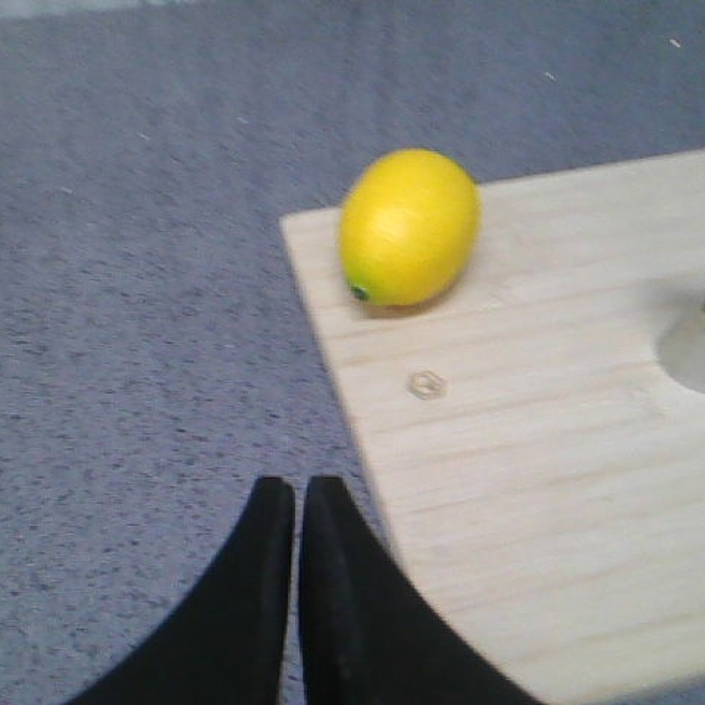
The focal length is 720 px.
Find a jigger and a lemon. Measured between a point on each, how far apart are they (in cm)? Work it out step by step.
Jigger: pixel (702, 351), depth ≈ 33.9 cm
Lemon: pixel (409, 223), depth ≈ 33.9 cm
Difference in the image plane ≈ 14.8 cm
Depth difference = 33.9 − 33.9 = 0.0 cm
Straight-line distance = √(difference in the image plane² + depth difference²) = √(14.8² + 0.0²) = 14.8 cm
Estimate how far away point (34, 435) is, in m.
0.35
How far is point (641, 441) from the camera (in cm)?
32.4
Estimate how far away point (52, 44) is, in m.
0.61
